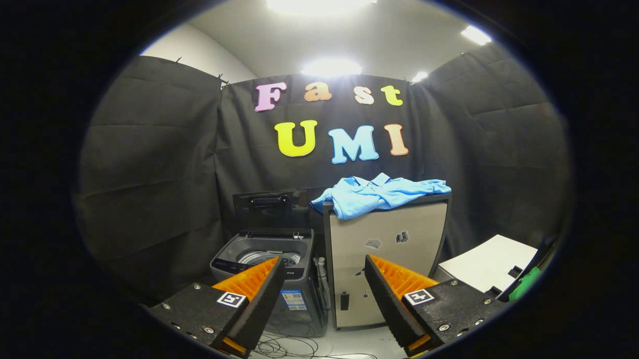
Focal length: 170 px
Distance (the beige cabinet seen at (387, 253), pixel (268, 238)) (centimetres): 52.6
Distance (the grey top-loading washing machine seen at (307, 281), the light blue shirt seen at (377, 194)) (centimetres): 36.0
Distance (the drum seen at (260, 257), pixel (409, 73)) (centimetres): 227.6
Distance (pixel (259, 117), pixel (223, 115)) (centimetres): 29.7
